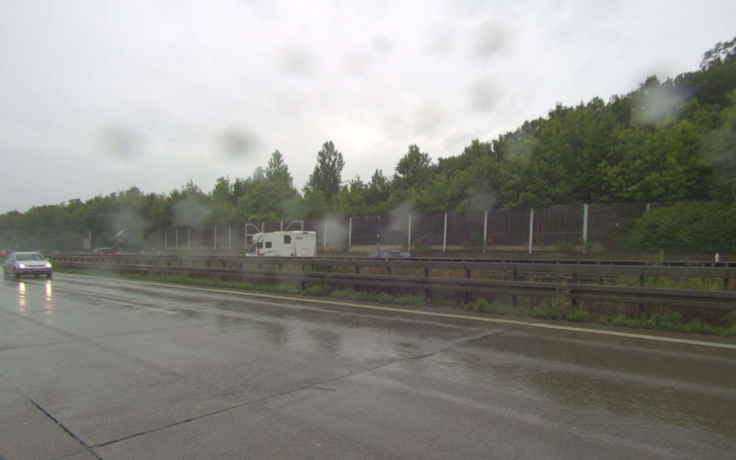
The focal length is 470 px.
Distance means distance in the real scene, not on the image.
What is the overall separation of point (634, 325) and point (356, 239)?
134ft

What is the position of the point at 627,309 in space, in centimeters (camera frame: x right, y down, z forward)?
(529, 157, 936)

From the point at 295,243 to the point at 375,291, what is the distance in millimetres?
21998

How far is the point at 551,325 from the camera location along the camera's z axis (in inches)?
369

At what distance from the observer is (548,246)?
35207 millimetres

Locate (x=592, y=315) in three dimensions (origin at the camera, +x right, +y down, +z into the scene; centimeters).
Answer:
(447, 165, 912)

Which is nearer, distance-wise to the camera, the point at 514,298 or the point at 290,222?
the point at 514,298

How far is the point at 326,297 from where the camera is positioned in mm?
14188

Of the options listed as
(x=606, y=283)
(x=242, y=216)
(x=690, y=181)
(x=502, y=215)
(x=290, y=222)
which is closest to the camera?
(x=606, y=283)

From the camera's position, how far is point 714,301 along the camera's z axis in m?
7.99

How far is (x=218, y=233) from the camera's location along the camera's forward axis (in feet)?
223

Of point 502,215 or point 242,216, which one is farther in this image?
point 242,216

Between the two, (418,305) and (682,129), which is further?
(682,129)

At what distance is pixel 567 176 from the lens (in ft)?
114

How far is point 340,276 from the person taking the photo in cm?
1445

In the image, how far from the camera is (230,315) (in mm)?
10582

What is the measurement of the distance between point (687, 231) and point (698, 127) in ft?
29.0

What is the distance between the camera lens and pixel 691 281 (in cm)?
876

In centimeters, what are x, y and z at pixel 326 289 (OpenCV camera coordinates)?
(-132, 186, 1501)

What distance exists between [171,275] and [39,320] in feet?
47.1

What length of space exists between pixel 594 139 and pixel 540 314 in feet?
98.6

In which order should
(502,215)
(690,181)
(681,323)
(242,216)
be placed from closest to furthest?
(681,323) < (690,181) < (502,215) < (242,216)

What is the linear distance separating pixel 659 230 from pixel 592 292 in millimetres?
24801
